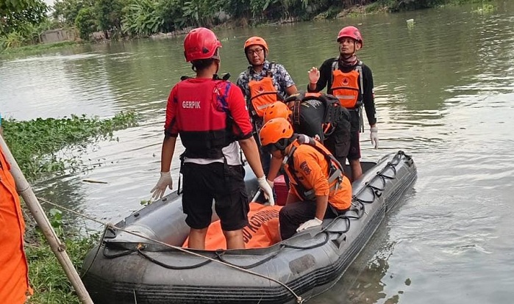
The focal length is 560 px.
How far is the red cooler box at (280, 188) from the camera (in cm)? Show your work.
Opposite edges: (278, 176), (283, 205)
Real size ≈ 27.7 cm
Size in the image = sqrt((283 - 278)^2 + (205 - 176)^2) = 29 px
Distance from the camera = focal length * real size / size in the image = 560 * 27.7 / 29 = 534.9 cm
